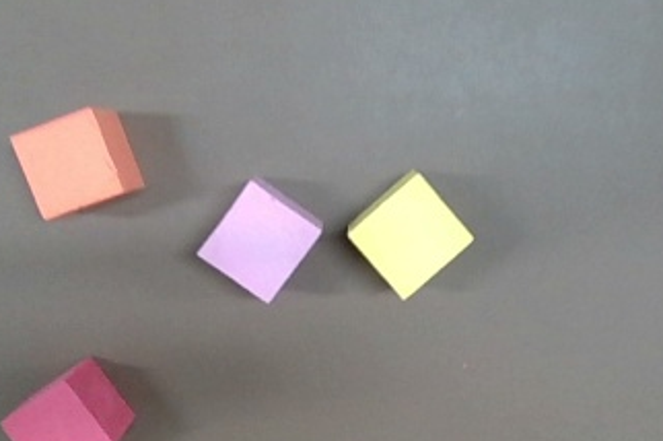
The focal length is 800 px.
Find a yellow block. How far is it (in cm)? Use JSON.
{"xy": [406, 235], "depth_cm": 53.6}
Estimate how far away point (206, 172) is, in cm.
59.1
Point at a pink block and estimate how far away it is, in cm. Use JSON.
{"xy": [77, 417], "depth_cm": 55.3}
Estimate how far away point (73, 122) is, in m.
0.524
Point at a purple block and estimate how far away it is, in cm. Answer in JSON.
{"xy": [264, 235], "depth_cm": 54.1}
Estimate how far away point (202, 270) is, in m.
0.603
